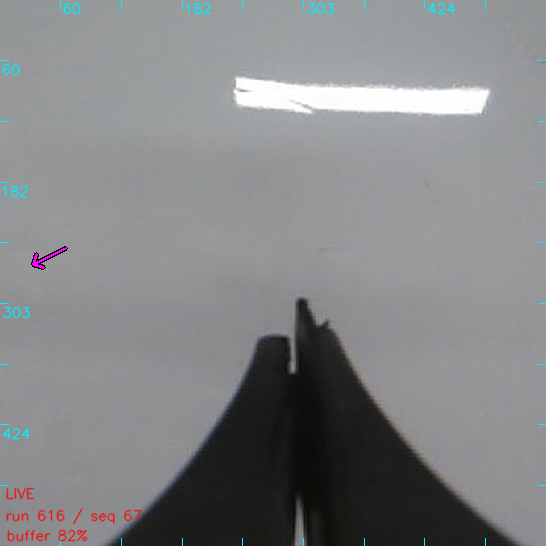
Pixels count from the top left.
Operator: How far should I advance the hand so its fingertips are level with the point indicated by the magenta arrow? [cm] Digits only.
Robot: 20.7
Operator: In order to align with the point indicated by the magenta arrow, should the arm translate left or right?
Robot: left
